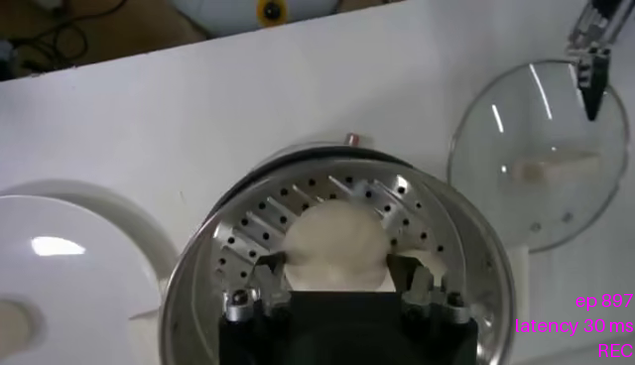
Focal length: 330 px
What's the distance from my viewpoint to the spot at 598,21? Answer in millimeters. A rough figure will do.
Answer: Roughly 289 millimeters from the viewpoint.
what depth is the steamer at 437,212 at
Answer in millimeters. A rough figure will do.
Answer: Roughly 332 millimeters from the viewpoint.
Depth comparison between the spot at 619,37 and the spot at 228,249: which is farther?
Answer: The spot at 619,37 is further away.
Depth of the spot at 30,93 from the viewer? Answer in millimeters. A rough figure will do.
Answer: Close to 395 millimeters.
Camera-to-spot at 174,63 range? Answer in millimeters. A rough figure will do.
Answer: About 414 millimeters.
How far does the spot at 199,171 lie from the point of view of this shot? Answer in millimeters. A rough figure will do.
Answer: Its depth is about 440 millimeters.
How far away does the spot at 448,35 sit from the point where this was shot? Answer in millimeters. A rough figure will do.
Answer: 456 millimeters, roughly.
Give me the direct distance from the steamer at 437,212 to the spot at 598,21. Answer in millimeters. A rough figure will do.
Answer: Close to 219 millimeters.
